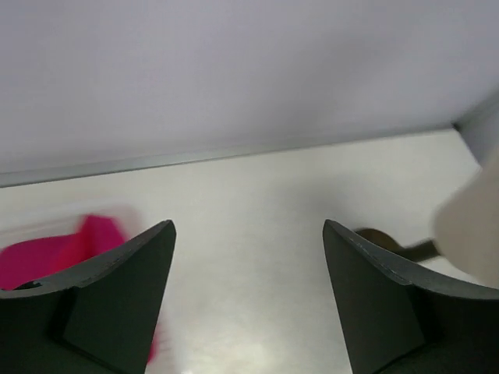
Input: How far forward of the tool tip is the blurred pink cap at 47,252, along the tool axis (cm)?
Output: About 10.8 centimeters.
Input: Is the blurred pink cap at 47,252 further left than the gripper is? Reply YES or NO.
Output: YES.
